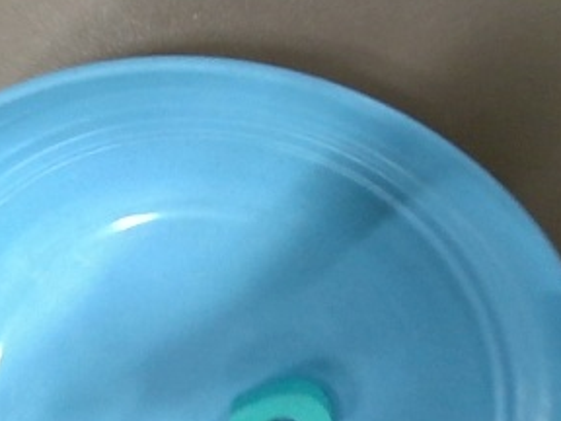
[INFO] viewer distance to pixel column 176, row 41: 17.9 cm
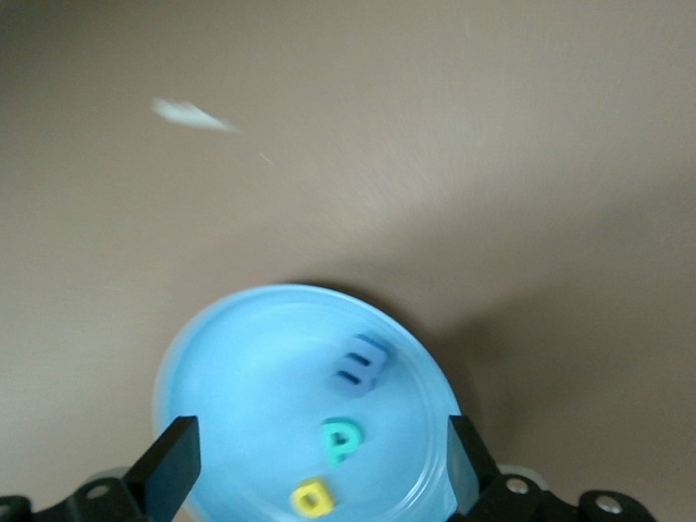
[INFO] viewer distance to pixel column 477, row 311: 24.6 cm
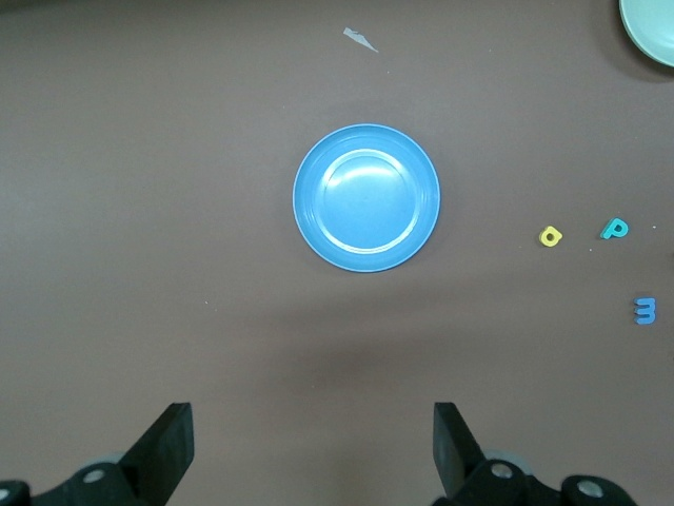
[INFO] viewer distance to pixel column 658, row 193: 54.9 cm
